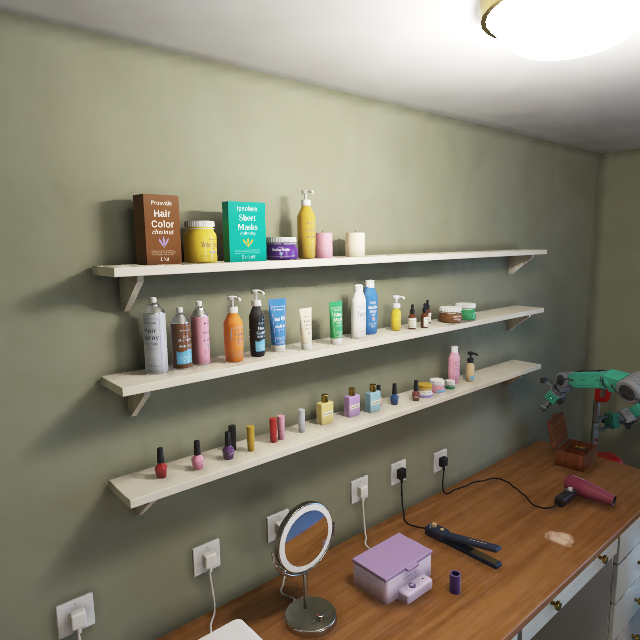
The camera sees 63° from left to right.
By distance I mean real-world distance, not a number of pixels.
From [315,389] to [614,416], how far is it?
1738 millimetres

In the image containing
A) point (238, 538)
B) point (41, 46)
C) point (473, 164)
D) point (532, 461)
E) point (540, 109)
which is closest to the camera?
point (41, 46)

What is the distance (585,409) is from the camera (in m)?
3.119

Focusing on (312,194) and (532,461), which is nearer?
(312,194)

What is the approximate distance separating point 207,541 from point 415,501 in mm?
947

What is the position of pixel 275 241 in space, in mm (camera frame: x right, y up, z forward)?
(-119, 210, 1408)

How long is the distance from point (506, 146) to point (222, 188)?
1.440 meters

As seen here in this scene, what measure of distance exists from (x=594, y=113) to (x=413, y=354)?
1130 millimetres

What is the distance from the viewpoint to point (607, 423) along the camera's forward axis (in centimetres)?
261.8

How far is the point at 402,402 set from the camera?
186.7cm

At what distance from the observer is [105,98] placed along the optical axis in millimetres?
1189

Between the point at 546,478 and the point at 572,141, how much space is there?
1593 millimetres

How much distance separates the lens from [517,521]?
1975 millimetres

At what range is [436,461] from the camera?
216.9 centimetres

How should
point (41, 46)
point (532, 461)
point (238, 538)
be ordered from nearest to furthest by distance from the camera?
point (41, 46)
point (238, 538)
point (532, 461)

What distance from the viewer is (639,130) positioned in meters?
2.303

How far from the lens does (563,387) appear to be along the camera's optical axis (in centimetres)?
231.6

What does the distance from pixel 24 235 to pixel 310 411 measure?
3.140ft

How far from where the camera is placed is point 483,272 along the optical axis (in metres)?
2.268

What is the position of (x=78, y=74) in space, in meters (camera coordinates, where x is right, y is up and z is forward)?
(-0.526, 0.535, 1.148)

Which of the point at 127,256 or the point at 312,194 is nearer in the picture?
the point at 127,256

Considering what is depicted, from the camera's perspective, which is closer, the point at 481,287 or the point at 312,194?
the point at 312,194

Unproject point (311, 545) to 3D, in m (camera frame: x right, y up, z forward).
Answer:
(-0.024, -0.627, 1.465)
